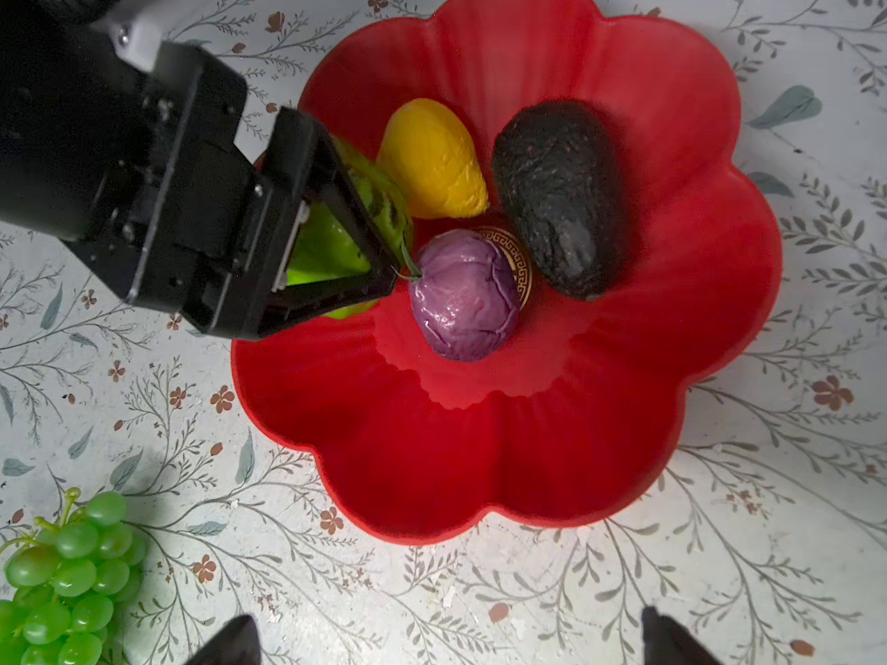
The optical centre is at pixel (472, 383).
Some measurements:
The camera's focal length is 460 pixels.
Q1. What is the camera-relative position of the yellow pear, in millimetres, with the axes x right, y down, z forward?
A1. (-11, -100, 222)

